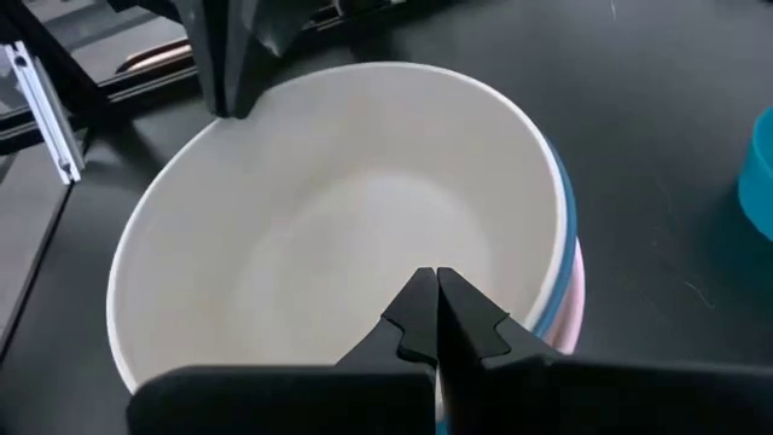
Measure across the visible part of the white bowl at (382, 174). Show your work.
True size ≈ 16.9 cm
Opposite edges: (115, 256), (558, 174)
Size in pixels = √((558 - 115)² + (256 - 174)²) = 451 px
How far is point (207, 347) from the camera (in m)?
0.165
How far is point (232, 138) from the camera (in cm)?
19.3
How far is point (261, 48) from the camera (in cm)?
19.2
